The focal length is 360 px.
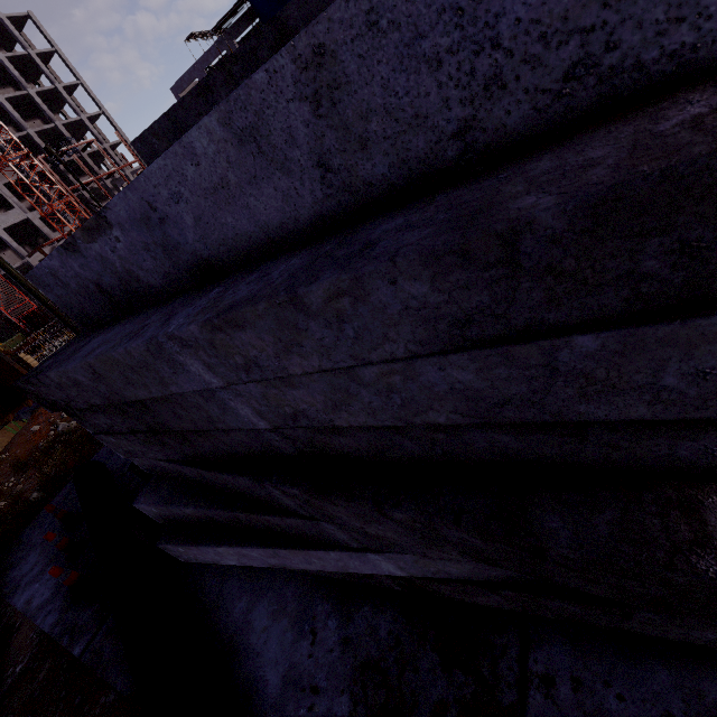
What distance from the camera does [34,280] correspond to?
2.57 meters

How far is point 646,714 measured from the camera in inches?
65.9

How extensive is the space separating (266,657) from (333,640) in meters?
0.58

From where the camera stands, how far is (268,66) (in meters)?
1.05

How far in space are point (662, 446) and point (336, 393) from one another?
0.94m

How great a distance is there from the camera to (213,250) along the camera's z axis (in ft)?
5.47

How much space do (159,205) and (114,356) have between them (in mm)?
713

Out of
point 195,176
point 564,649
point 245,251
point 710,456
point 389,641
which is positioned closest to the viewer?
point 710,456

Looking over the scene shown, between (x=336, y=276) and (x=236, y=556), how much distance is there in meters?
2.45

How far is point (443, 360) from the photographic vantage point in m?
0.98

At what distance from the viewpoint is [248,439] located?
1.83m

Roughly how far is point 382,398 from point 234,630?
118 inches

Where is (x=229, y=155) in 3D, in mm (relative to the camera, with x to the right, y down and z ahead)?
(-467, -734, 1295)

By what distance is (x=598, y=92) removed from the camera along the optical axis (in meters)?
0.83

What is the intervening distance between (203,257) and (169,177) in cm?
36

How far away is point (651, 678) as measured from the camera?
1.75 m

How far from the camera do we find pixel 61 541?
188 inches

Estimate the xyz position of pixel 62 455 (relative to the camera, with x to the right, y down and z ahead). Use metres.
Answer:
(-6.55, 2.14, 7.93)

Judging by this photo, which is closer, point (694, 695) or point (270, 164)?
point (270, 164)

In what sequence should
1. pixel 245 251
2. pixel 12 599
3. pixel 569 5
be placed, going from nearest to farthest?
1. pixel 569 5
2. pixel 245 251
3. pixel 12 599

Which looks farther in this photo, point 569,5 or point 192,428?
point 192,428

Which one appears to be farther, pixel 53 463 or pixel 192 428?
pixel 53 463

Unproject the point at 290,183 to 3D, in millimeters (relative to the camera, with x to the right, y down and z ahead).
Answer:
(-242, -626, 1280)
